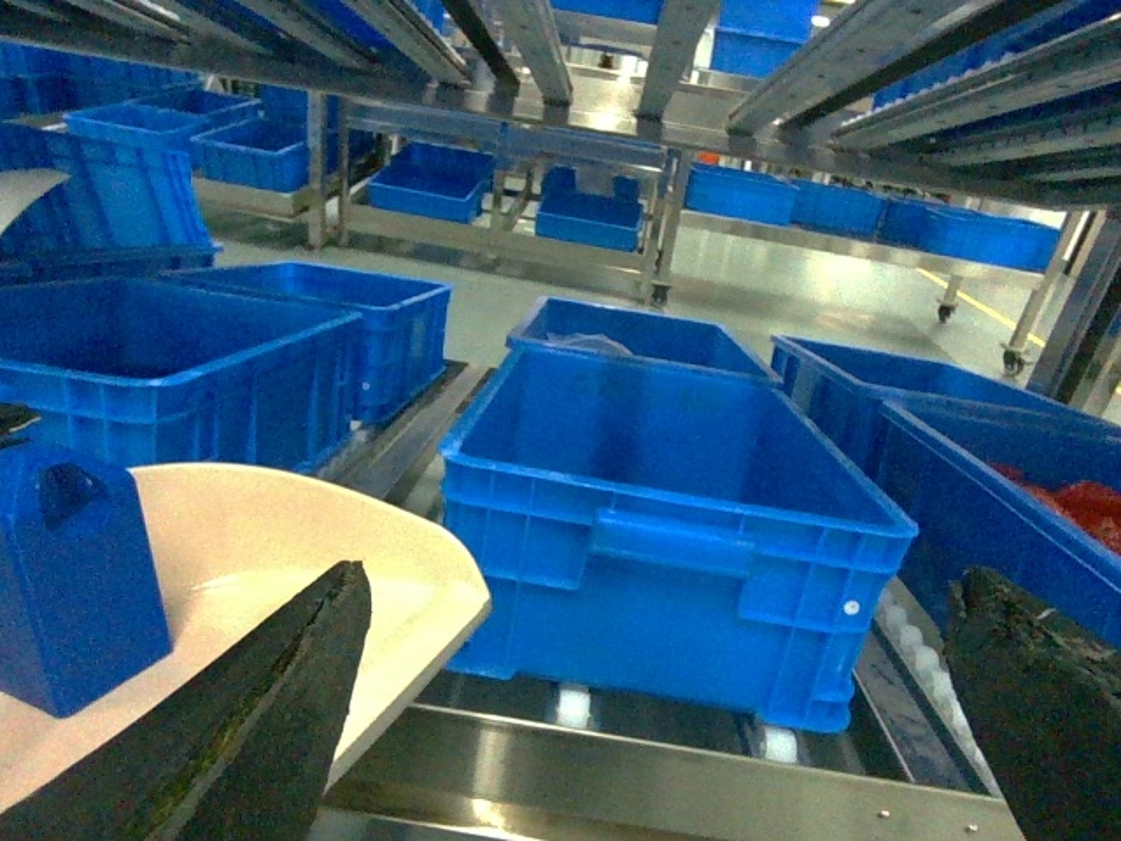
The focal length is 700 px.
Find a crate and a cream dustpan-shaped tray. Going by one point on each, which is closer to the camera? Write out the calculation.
Crate: at (675, 542), depth ~ 42.7 cm
Cream dustpan-shaped tray: at (242, 535), depth ~ 34.1 cm
Compare the depths: 34.1 < 42.7
Closer to the camera: cream dustpan-shaped tray
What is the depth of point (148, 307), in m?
0.880
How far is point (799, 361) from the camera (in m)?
1.094
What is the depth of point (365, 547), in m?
0.341
